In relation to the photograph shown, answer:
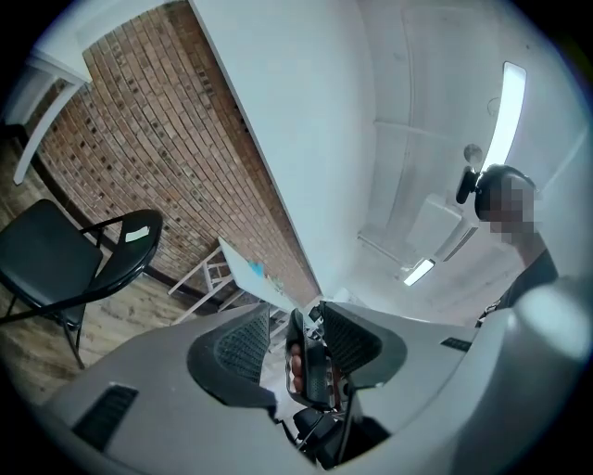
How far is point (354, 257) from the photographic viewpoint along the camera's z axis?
3598mm

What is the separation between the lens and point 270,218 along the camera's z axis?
4.720ft

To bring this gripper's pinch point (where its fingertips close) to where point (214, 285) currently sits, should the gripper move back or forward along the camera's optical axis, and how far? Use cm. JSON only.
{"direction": "forward", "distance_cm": 82.8}

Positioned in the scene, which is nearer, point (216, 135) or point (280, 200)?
point (216, 135)

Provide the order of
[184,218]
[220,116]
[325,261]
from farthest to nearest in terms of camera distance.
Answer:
[325,261] → [184,218] → [220,116]

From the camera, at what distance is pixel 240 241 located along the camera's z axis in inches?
53.23

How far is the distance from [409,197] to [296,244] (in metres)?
1.853

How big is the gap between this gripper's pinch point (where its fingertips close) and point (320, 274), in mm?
2714

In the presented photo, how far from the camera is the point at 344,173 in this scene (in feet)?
5.090

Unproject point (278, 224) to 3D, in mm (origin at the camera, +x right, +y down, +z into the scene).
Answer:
(-174, -103, 1554)

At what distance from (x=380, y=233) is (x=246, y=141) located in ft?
9.639

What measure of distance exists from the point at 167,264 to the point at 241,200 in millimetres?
876

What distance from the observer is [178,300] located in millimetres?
1032

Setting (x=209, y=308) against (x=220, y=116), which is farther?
(x=209, y=308)

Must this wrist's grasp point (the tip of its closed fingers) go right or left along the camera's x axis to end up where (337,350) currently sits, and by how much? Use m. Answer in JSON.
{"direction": "right", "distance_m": 0.026}

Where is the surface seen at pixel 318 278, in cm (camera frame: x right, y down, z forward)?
(48.9, 90.2, 273.8)

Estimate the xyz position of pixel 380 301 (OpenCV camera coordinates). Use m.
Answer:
(2.266, 1.759, 3.148)

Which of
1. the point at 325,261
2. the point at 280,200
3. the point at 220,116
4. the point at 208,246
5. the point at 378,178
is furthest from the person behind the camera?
the point at 325,261

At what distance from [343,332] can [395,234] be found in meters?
3.016

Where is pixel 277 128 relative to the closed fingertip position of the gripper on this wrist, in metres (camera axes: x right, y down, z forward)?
(-0.125, -0.806, 0.749)

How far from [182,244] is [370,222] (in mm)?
3141

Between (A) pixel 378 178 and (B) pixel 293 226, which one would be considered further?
(A) pixel 378 178

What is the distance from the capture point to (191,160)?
2.466 ft

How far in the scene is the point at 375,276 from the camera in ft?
11.027

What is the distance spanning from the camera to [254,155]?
100.6 centimetres

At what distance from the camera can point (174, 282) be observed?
1.078 m

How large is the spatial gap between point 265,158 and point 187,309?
1526 mm
